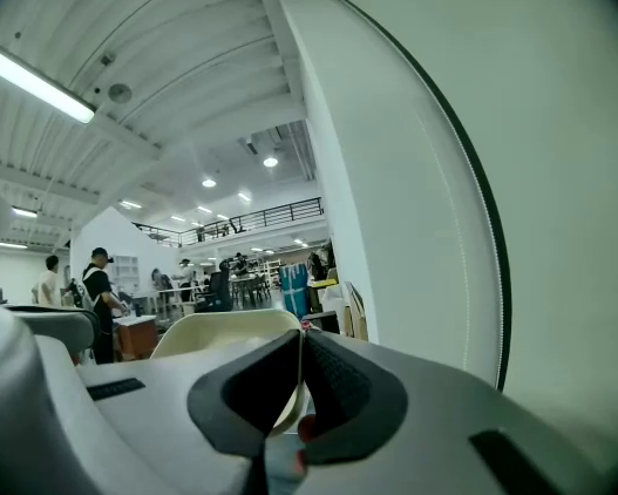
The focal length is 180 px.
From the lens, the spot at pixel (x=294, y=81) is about 1273 millimetres away.
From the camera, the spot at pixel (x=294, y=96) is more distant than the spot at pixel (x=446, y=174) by 1219 millimetres.
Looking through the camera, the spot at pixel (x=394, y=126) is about 248 millimetres away.
